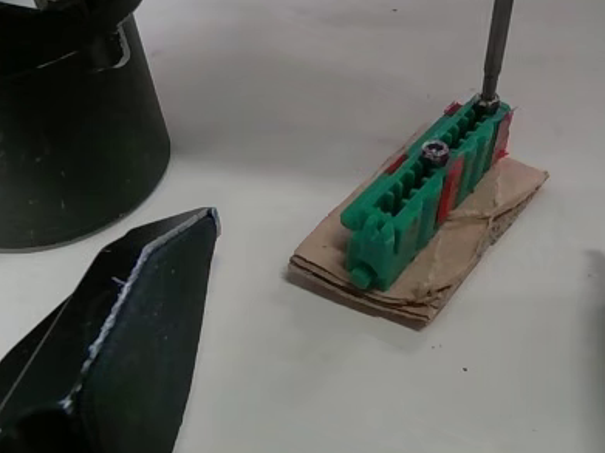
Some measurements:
**please estimate depth for the small green block at (427,192)
In inches, please. Tell me briefly.**
Somewhere near 4.0 inches.

**Please report the distance between the lens and the surface at (584,220). In inches, please. Tell me briefly.**
4.4 inches, roughly.

**What depth does the camera see the surface at (252,433) at? In inches, please. Tell me briefly.**
3.6 inches from the camera.

**Camera distance of the surface at (412,224)? In inches, please. Answer in a sentence.**
Its depth is about 3.9 inches.

**Say the depth of the surface at (588,81). In inches, please. Tell me briefly.**
About 5.7 inches from the camera.

**Which one is more distant from the lens: the surface at (372,121) or the surface at (495,119)? Answer in a sentence.**
I think the surface at (372,121).

**What's the distance to the surface at (328,40) from the camera position? In inches, please. Tell me briefly.**
Approximately 6.5 inches.

**How far is the surface at (588,81) to the small green block at (427,192)? In inches, please. Tell me briefly.**
Just about 2.9 inches.

